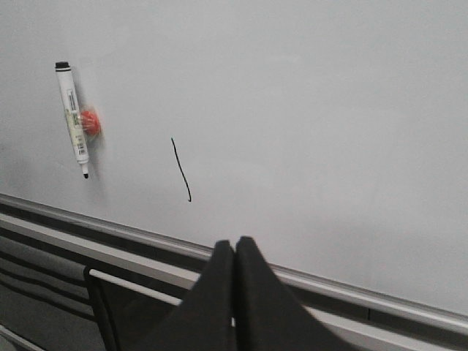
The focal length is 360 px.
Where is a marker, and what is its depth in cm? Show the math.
Position in the image: (62, 67)
Edge pixels: (61, 61), (85, 178)
Size in pixels = sqrt((85 - 61)**2 + (178 - 61)**2) = 119 px
True size ~ 13.5 cm
Distance from the camera = focal length * true size / size in pixels = 360 * 13.5 / 119 = 40.8 cm
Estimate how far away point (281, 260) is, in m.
0.379
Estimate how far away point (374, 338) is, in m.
0.358
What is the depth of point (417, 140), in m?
0.269
